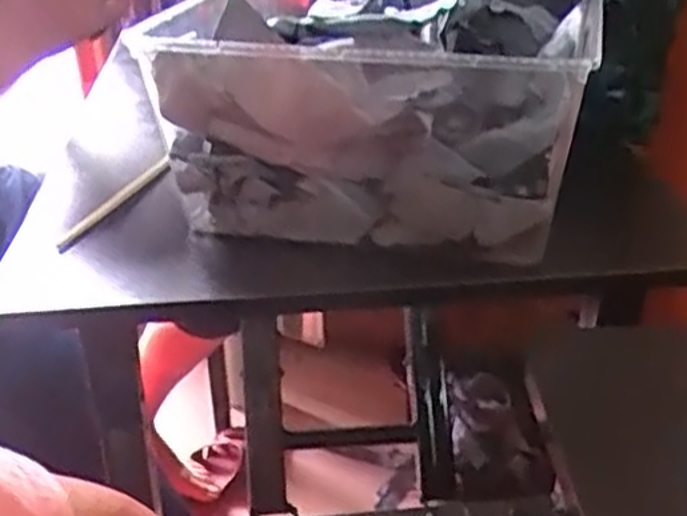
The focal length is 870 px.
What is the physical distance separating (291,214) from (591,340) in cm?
21.7

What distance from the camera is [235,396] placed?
5.205 feet

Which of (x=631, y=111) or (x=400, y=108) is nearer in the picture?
(x=400, y=108)

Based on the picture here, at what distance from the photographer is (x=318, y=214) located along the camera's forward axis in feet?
1.93

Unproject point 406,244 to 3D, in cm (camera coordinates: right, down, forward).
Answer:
(4.3, -0.9, 59.4)

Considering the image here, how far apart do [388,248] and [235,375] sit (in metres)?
1.02

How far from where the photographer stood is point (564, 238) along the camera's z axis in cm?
103.1

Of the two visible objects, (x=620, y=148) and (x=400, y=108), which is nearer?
(x=400, y=108)

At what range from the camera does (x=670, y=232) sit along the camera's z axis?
941mm

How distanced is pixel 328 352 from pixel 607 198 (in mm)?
910

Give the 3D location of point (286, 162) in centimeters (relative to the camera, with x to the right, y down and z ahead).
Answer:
(-3.8, -6.3, 57.4)

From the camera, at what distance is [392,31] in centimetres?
58.2

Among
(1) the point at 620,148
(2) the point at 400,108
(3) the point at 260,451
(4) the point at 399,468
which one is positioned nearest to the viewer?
(2) the point at 400,108

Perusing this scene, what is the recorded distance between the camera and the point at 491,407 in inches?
54.62

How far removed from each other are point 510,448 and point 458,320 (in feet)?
2.66

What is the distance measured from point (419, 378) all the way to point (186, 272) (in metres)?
0.21

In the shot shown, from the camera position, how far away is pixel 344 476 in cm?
153.9

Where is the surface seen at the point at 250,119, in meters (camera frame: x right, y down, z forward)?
(-0.060, -0.089, 0.557)

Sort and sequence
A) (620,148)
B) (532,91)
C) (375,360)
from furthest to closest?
(375,360)
(620,148)
(532,91)

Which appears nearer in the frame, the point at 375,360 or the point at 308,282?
the point at 308,282

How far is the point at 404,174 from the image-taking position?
0.59 metres

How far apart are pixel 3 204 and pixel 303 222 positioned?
1.807 ft

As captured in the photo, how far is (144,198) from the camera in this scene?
62.8cm
